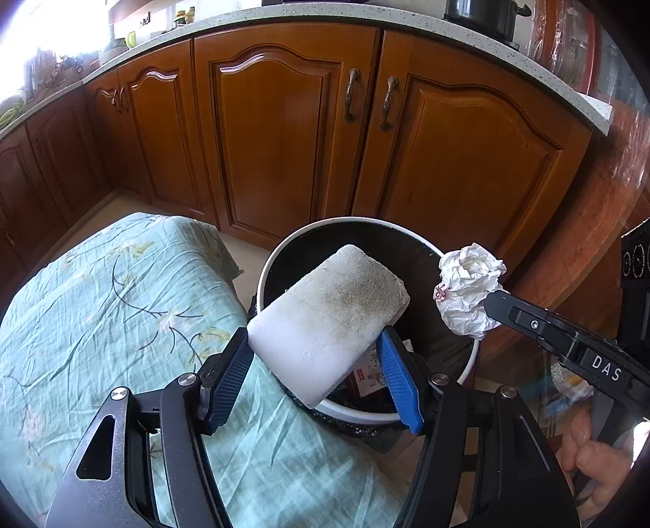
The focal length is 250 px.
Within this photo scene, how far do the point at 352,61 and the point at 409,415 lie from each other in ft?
1.639

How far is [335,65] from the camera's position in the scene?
14.00 inches

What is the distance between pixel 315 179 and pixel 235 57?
1.193ft

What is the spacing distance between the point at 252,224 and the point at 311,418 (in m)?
0.698

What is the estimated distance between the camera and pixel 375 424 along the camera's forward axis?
5.93 inches

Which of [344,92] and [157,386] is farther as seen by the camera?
[344,92]

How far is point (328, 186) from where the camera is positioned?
0.567m

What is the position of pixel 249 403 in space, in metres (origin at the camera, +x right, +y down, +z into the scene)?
(-0.047, 0.101, 0.162)

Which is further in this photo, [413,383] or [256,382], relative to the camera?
[256,382]

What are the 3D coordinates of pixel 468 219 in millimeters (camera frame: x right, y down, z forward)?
(342, -105, 469)

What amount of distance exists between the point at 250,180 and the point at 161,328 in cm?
54.8

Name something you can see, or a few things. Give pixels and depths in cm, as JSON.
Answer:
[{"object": "pale green floral cloth", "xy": [122, 293], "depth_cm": 21.4}, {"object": "wooden cabinet doors", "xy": [280, 134], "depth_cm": 51.6}, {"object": "white foam block", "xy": [329, 321], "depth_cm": 11.1}, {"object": "trash bin", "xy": [413, 260], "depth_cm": 27.3}]

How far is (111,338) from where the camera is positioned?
18.0cm

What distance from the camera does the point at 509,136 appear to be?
0.307 metres

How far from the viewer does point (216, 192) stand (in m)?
0.743

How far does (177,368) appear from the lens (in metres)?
0.173

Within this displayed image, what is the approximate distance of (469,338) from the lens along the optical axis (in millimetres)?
188

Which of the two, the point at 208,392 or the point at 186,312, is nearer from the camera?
the point at 208,392
